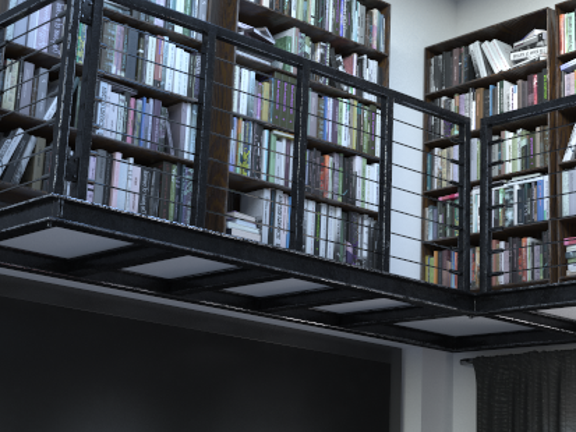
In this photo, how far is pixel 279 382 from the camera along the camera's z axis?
20.3ft

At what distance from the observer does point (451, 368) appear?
6.88 m

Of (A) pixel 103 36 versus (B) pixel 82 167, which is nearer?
(B) pixel 82 167

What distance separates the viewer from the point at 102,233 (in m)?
4.35

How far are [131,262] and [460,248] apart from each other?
160cm

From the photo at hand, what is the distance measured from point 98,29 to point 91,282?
130cm

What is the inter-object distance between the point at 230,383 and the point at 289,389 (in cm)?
38

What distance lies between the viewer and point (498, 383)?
21.3 ft

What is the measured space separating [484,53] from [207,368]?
237 cm

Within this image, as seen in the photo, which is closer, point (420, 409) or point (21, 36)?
point (21, 36)

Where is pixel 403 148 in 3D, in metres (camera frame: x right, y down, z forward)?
(0.64, -0.38, 6.89)

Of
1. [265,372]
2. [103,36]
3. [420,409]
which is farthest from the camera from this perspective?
[420,409]

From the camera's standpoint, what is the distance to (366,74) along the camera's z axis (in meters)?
6.38

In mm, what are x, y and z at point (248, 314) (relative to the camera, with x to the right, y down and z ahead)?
(-189, 471, 5947)

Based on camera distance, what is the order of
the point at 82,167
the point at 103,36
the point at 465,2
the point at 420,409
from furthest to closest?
the point at 465,2
the point at 420,409
the point at 103,36
the point at 82,167

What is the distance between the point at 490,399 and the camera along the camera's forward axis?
654cm

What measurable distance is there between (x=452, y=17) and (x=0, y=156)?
3.40 m

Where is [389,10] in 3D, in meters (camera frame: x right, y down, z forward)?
(0.54, -1.09, 6.53)

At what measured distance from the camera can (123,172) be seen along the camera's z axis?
526 cm

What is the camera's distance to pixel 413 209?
6.86m

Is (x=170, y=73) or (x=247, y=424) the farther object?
(x=247, y=424)

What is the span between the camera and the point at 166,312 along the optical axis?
5.77 m

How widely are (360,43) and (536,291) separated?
167cm
